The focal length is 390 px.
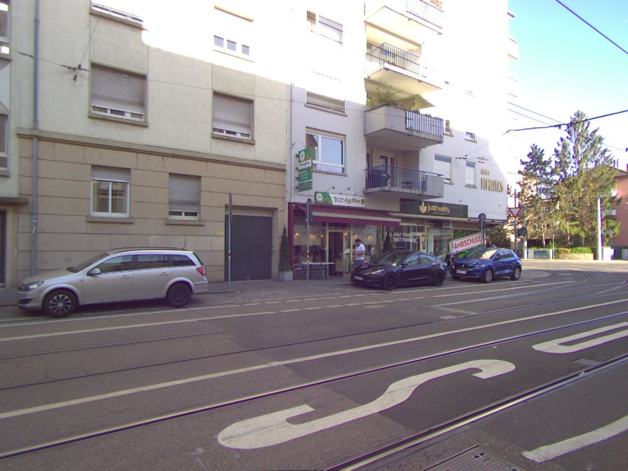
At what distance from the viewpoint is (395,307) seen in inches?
366

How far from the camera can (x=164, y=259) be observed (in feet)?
33.4

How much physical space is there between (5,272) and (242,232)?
783 centimetres

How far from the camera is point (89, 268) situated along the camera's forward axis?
892 centimetres

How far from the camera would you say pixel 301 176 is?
16.5 metres

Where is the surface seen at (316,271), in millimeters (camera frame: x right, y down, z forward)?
(107, 1626, 18117)

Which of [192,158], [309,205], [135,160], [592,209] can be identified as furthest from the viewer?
[592,209]

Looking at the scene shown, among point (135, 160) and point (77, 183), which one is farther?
point (135, 160)

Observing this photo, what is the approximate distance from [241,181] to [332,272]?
672cm

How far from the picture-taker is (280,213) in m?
16.5

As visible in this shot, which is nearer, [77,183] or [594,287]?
[77,183]

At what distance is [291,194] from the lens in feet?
54.7

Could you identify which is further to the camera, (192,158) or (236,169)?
(236,169)

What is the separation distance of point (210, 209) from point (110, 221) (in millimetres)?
3510

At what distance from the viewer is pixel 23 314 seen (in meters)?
8.48

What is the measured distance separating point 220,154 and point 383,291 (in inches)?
309

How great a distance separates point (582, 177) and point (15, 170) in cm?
7415

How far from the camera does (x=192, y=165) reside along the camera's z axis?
46.9 ft

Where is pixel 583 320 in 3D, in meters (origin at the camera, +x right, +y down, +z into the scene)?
(5.40, 1.64, 7.93)

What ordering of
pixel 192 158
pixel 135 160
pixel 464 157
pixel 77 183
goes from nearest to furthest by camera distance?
pixel 77 183, pixel 135 160, pixel 192 158, pixel 464 157

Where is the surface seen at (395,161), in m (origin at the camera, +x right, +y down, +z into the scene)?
(4.65, -4.09, 22.30)

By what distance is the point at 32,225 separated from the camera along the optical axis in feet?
37.3

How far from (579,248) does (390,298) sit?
55581mm
